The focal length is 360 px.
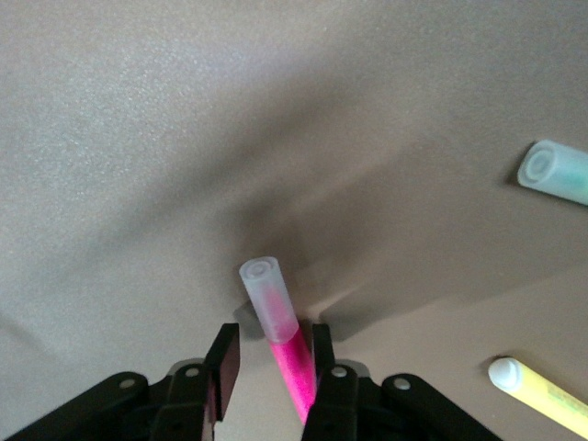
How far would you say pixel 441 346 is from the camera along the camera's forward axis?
0.546 feet

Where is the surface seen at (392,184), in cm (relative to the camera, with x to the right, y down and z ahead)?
(3.4, -1.4, 12.6)

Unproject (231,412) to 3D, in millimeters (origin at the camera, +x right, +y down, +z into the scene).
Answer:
(-37, 107, 200)

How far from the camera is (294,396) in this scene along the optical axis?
17.3 cm

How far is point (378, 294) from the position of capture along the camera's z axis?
152 mm

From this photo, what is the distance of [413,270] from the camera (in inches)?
5.70

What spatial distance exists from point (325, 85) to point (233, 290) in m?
0.091

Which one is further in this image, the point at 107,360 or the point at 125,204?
the point at 107,360

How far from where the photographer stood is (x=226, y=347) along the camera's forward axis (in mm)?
140

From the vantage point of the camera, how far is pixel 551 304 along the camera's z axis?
5.93 inches

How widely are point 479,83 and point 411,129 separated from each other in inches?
0.92

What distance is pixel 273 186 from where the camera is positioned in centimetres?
12.8

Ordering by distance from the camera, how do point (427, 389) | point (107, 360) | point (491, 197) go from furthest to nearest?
point (107, 360)
point (491, 197)
point (427, 389)

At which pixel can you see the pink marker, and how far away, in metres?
[292, 354], 0.157 metres

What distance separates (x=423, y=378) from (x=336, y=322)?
5.8 cm

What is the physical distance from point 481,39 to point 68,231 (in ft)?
0.527

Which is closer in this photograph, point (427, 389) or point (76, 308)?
point (427, 389)

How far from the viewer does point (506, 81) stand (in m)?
0.107
